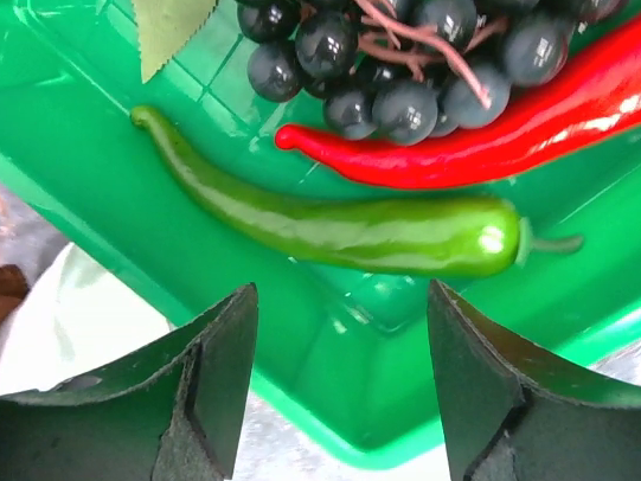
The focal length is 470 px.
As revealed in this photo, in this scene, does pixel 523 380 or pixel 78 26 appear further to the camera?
pixel 78 26

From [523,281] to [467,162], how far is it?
0.049 m

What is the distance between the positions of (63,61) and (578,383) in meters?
0.217

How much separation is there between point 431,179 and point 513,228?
0.032 metres

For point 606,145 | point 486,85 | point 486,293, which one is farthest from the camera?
point 486,293

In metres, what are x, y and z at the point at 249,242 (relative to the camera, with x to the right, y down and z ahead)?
(-0.030, 0.001, 0.203)

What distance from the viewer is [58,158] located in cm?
17.0

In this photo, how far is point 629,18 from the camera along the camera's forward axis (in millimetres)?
134

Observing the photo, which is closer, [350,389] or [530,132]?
[530,132]

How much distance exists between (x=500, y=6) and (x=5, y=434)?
5.24 inches

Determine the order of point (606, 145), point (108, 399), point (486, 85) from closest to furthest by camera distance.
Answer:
1. point (108, 399)
2. point (486, 85)
3. point (606, 145)

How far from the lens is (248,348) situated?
13.5cm

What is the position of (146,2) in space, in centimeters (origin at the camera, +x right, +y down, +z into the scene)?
(-6.7, -9.1, 17.9)

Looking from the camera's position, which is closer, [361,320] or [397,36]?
[397,36]

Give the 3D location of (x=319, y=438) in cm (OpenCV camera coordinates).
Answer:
(0.0, 7.5, 17.5)

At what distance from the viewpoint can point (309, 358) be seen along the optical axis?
18.4cm

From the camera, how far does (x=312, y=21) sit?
0.417 ft

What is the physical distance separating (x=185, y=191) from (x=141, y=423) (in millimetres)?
140

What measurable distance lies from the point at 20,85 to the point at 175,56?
0.057 meters

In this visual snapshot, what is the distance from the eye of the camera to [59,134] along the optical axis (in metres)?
0.176

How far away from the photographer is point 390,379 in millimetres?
192

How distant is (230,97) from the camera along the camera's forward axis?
18.7 centimetres

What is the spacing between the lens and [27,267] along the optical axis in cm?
27.3
